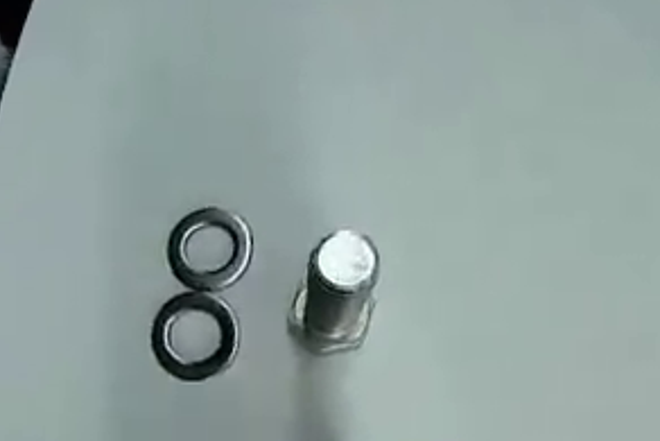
How wide does the hand have to open to take the washer near 213,215? A rough figure will do. Tell me briefly.

Around 4 centimeters, I'd say.

